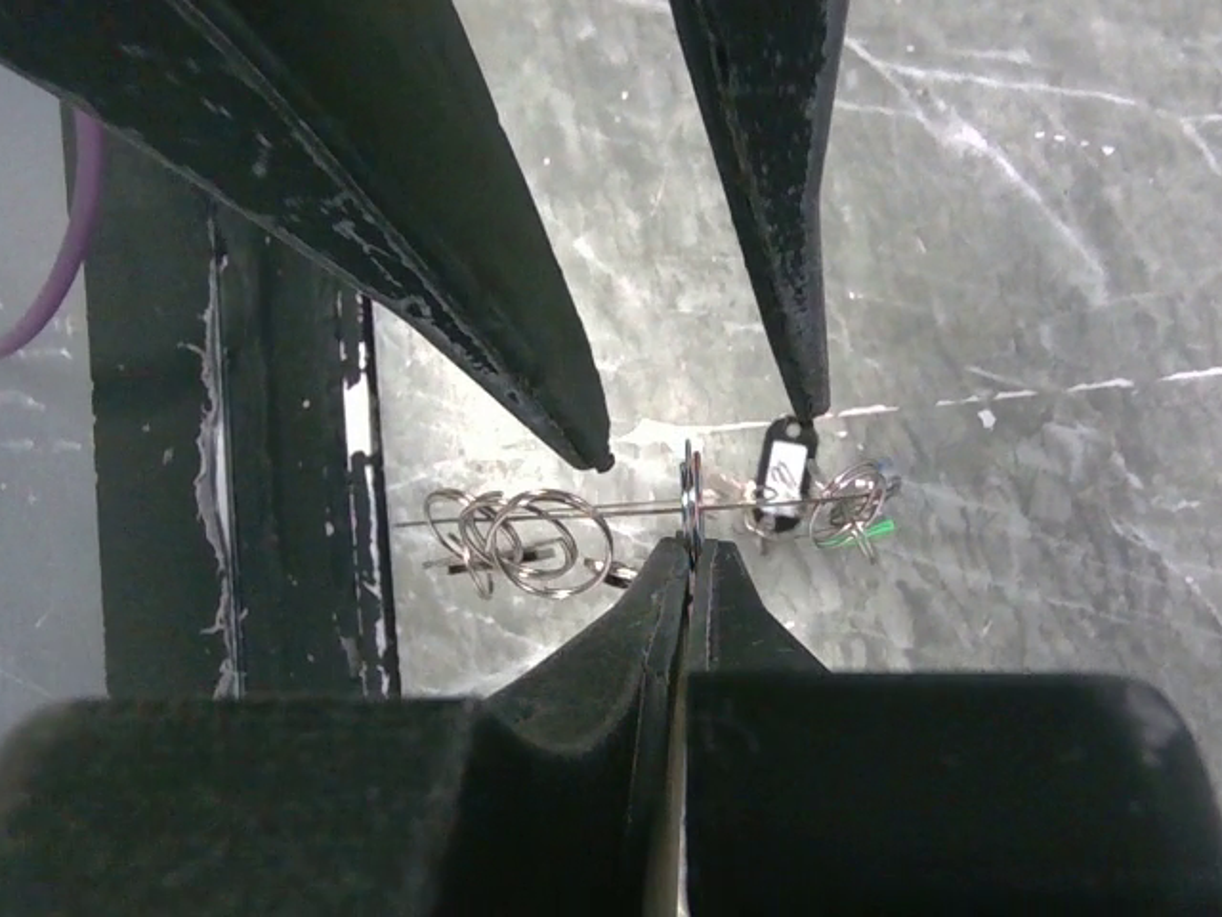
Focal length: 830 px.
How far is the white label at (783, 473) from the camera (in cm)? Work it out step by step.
Real span ≈ 3.0 cm
Edge pixels: (779, 514), (787, 442)
Apparent span = √((787 − 779)² + (514 − 442)²) = 72 px
Depth = focal length × real span ÷ apparent span = 830 × 3.0 ÷ 72 = 34.6 cm
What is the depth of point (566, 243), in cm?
35.5
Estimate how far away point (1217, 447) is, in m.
0.343
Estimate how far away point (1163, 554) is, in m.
0.340
